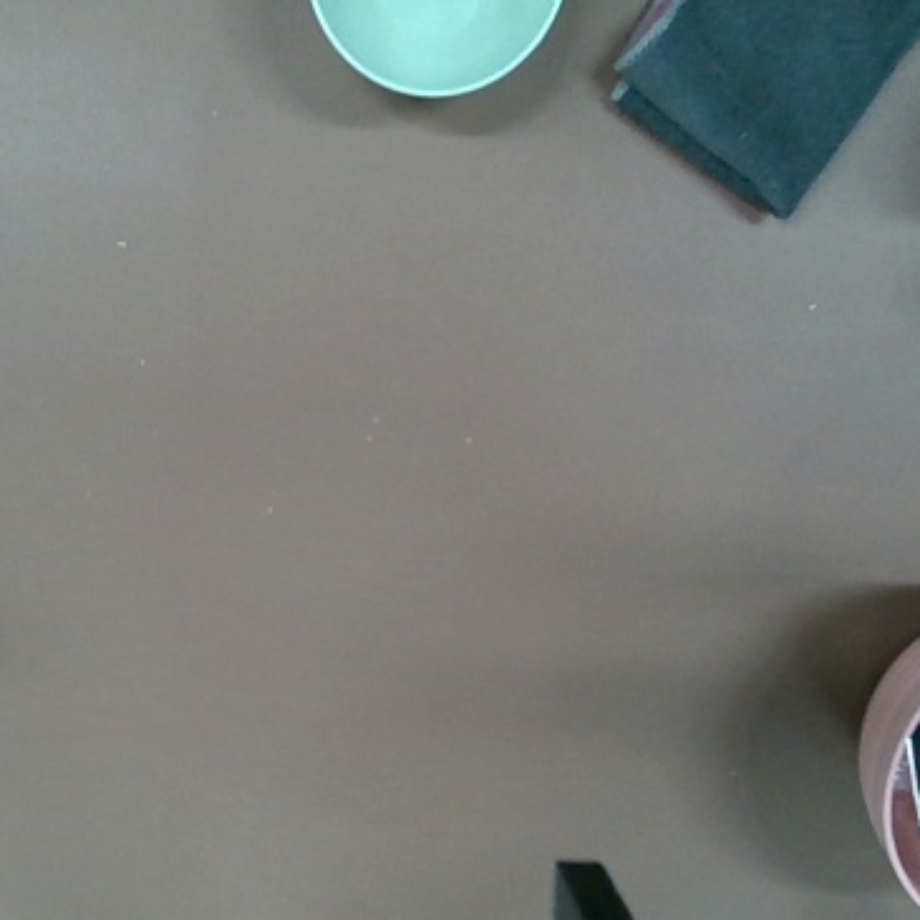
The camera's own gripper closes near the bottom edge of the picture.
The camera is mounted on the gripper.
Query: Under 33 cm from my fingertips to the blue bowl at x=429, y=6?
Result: nope
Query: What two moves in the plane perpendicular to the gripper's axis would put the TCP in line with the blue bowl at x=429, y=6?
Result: 5.8 cm right, then 27.6 cm up
